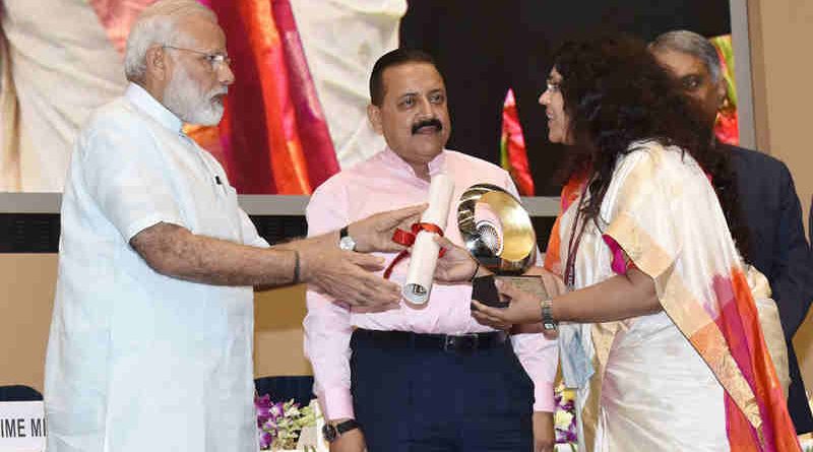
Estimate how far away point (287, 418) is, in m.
3.588
